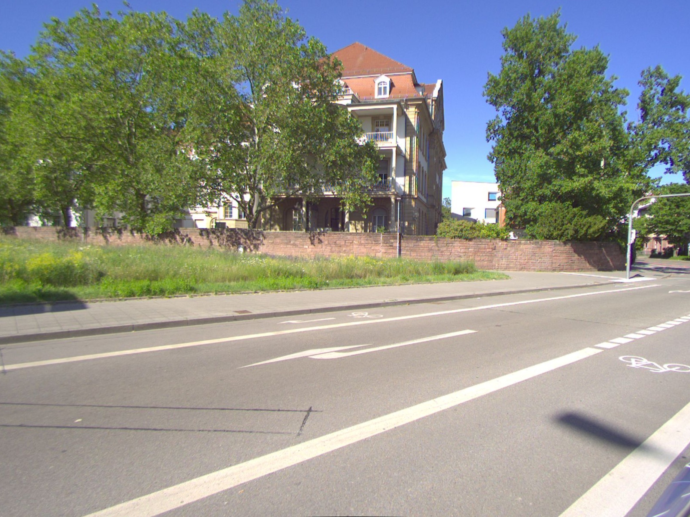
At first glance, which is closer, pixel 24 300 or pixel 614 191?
pixel 24 300

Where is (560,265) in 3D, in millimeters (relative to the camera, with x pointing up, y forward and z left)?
(-511, 31591, -16139)

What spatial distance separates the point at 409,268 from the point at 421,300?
6800 mm

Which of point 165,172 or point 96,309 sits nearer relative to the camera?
point 96,309

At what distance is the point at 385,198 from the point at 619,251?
69.1ft

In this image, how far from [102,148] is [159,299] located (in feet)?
105

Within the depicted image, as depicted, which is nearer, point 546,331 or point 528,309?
point 546,331

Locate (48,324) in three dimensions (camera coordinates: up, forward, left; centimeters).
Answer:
(-113, 777, 526)

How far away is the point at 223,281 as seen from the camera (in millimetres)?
13505

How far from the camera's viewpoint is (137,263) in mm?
12696

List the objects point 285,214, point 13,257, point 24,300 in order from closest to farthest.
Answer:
point 24,300
point 13,257
point 285,214

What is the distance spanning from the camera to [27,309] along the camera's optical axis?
29.6ft

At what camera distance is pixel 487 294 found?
15444 mm

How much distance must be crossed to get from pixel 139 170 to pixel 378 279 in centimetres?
2185

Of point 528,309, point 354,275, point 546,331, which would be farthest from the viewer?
point 354,275

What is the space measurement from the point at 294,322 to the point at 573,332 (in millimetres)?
5521

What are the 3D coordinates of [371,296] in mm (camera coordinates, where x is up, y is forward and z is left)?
(-1106, 12838, -803)

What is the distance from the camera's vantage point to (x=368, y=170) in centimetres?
3063

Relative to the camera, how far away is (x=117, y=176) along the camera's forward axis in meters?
33.2

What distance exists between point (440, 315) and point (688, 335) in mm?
4820

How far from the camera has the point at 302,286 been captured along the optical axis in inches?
553

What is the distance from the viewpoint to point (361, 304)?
11.7 metres

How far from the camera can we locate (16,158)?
33830 millimetres
